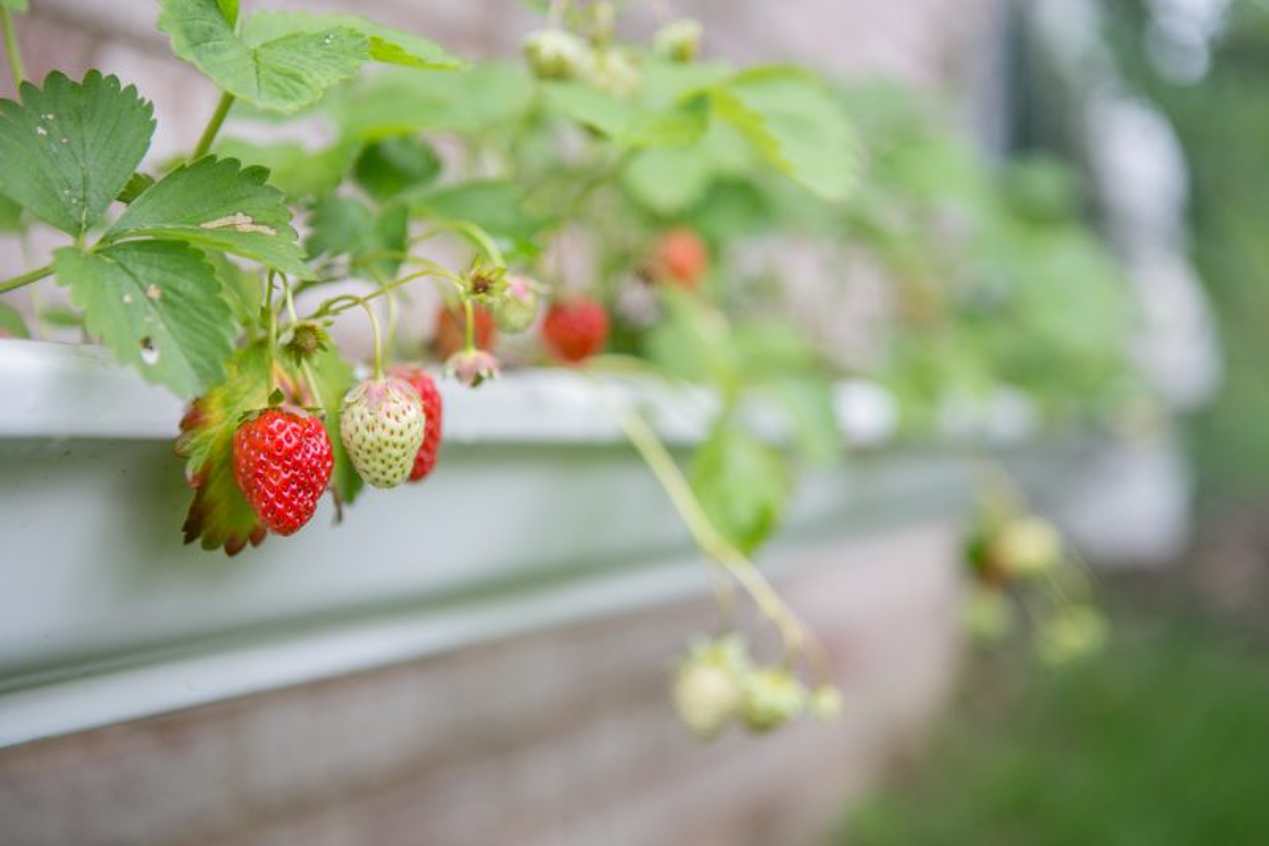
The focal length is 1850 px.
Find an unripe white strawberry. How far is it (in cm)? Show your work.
Pixel: (383, 429)
Edge pixels: (381, 380), (384, 486)
Apparent span = sqrt((384 - 381)^2 + (486 - 380)^2) = 106 px
Real span: about 2.4 cm
Depth = focal length * real span / apparent span = 1850 * 2.4 / 106 = 41.9 cm
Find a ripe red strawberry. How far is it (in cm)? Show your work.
Pixel: (283, 465)
Edge pixels: (278, 408), (286, 534)
Apparent span = sqrt((286 - 278)^2 + (534 - 408)^2) = 126 px
Real span: about 2.8 cm
Depth = focal length * real span / apparent span = 1850 * 2.8 / 126 = 41.1 cm
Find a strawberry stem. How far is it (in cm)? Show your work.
Pixel: (717, 542)
Edge pixels: (597, 386), (828, 681)
Apparent span = sqrt((828 - 597)^2 + (681 - 386)^2) = 375 px
Real span: about 12.4 cm
Depth = focal length * real span / apparent span = 1850 * 12.4 / 375 = 61.2 cm
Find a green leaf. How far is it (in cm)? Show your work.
Pixel: (375, 32)
Edge pixels: (248, 18), (460, 59)
Apparent span = sqrt((460 - 248)^2 + (59 - 18)^2) = 216 px
Real span: about 5.1 cm
Depth = focal length * real span / apparent span = 1850 * 5.1 / 216 = 43.7 cm
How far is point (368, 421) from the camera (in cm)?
42.2
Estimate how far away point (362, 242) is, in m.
0.49
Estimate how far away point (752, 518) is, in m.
0.60
